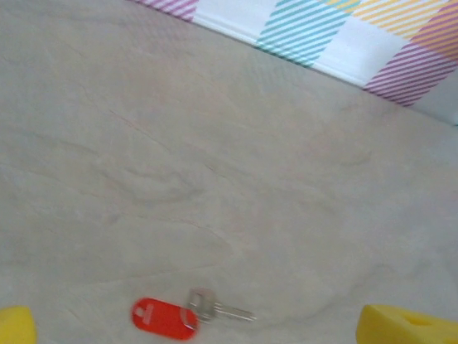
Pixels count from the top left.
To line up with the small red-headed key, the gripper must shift left.
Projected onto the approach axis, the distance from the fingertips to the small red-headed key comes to 10.0 cm.
